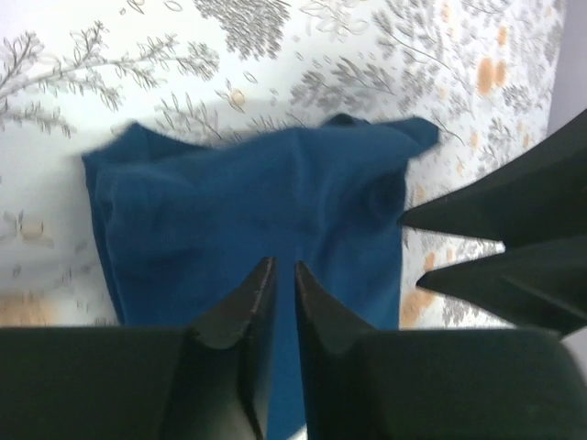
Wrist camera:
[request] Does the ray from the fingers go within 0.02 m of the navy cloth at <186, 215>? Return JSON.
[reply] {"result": false}
